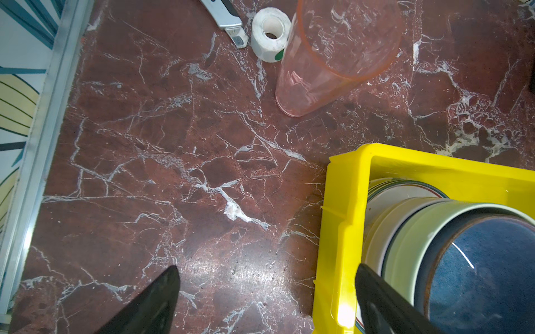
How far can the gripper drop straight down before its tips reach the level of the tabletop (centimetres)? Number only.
17.0
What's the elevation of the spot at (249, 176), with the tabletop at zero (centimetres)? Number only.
0.0
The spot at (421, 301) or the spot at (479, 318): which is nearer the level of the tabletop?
spot at (479, 318)
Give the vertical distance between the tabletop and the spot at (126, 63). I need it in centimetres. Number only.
0.0
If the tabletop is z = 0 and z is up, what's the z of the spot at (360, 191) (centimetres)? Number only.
10.0
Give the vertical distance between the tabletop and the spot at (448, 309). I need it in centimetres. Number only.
9.4
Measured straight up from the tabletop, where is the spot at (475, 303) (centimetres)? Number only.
10.2
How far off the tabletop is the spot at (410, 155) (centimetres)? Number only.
9.9
